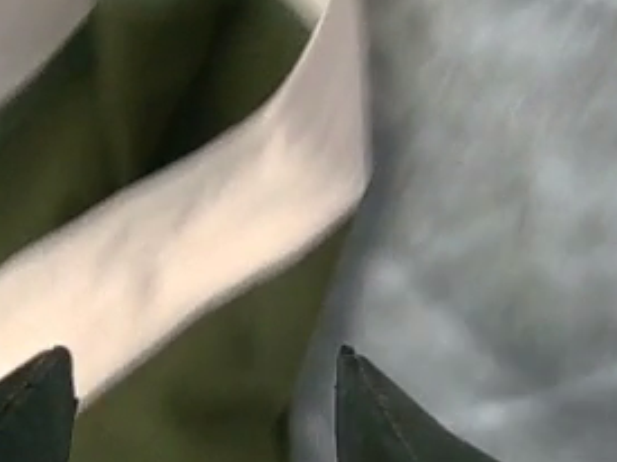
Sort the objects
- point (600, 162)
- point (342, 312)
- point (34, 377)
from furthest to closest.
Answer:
point (342, 312)
point (600, 162)
point (34, 377)

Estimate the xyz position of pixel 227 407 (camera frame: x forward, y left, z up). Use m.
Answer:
(0.206, 0.019, -0.042)

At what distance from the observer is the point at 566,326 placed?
0.202m

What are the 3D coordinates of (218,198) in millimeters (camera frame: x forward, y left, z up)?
(188, 19, 7)

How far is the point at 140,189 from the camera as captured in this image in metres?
0.195

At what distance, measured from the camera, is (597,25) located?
7.34 inches

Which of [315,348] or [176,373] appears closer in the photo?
[176,373]

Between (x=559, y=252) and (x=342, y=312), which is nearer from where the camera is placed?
(x=559, y=252)

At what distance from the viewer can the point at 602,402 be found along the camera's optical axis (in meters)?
0.203

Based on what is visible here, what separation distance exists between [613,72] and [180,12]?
9.3 centimetres

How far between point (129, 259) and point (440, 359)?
0.078m

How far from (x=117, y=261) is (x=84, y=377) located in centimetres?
3.0

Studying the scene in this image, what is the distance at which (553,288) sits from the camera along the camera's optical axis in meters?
0.201

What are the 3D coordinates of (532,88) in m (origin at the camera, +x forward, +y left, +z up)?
(0.193, -0.047, 0.030)

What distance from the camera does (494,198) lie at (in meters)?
0.201

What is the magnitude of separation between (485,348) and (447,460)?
0.115 meters

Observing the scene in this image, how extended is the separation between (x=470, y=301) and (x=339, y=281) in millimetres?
32

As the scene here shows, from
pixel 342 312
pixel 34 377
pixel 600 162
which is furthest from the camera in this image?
pixel 342 312

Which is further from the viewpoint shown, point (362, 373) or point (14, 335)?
point (14, 335)

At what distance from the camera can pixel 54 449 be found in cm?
13.3

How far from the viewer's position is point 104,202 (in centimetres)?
19.5

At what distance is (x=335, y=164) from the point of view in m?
0.187
